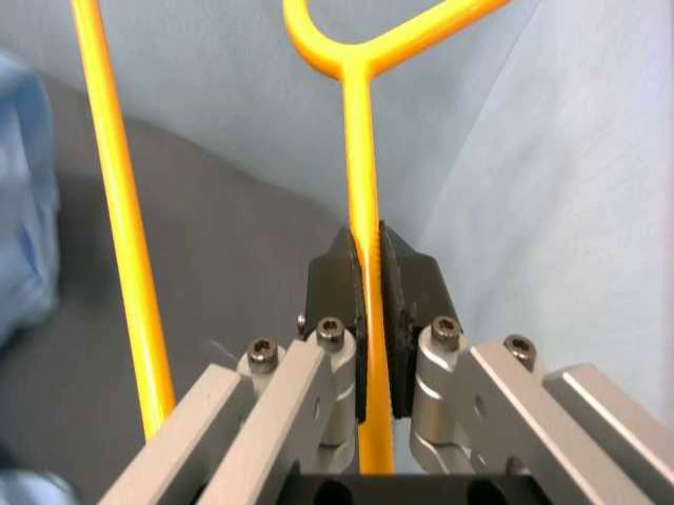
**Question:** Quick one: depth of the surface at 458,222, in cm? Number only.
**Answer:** 33.8

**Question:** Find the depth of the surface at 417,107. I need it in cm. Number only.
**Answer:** 39.6

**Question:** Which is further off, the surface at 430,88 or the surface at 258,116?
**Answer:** surface at 258,116

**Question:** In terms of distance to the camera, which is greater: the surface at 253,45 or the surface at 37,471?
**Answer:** surface at 253,45

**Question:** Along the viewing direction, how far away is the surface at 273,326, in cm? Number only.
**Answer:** 39.0

